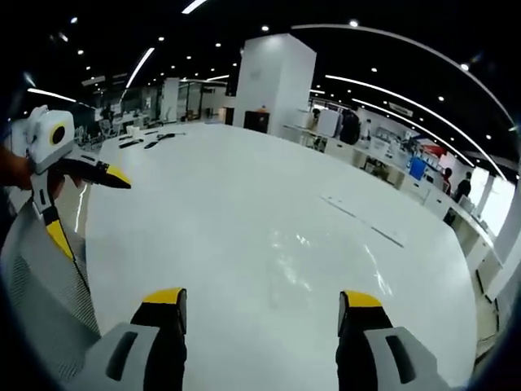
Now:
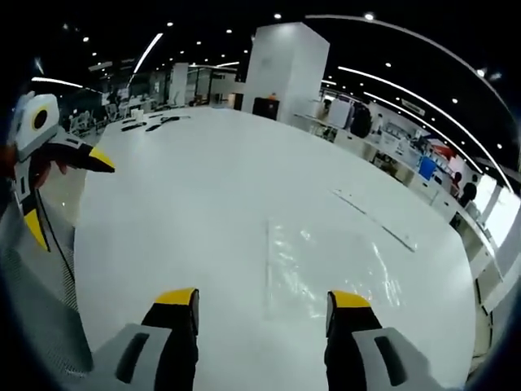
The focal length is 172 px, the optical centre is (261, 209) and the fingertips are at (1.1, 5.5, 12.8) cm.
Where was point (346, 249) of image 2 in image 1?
[339, 250]
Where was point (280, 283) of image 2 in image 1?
[281, 282]
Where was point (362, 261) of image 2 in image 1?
[357, 262]
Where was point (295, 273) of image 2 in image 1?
[294, 274]
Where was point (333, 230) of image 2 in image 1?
[326, 234]
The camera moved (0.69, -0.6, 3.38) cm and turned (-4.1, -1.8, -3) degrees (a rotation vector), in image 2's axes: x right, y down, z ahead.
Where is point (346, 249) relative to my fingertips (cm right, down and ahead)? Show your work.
In image 1: (339, 250)
Lens distortion: too large to triangulate
Depth ~ 28.0 cm
Right of the camera ~ 15.5 cm
Down from the camera ~ 7.4 cm
From the fingertips = (right, down, depth) - fingertips = (15.5, 7.4, 28.0) - (1.1, 5.5, 12.8) = (14.4, 1.9, 15.2) cm
Between the fingers? no
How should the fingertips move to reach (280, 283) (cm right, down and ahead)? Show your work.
In image 1: (281, 282)
Lens distortion: small
Without the rotation = (281, 282) rotated by (4.1, 1.8, 3) degrees = (282, 269)
Disparity in y = 269 - 283 = -14 px
Pixels from centre = 269 - 209 = 60 px
Depth = (focal length * move down - pixels from centre * move ahead) / disparity = (172 * (-0.6) - 60 * 3.38) / (-14) = (-103.2 - 202.8) / (-14) = -306 / (-14) = 21.9 cm
Right of the camera ~ 2.6 cm
Down from the camera ~ 10.1 cm
From the fingertips = (right, down, depth) - fingertips = (2.6, 10.1, 21.9) - (1.1, 5.5, 12.8) = (1.5, 4.6, 9.1) cm
Between the fingers? no
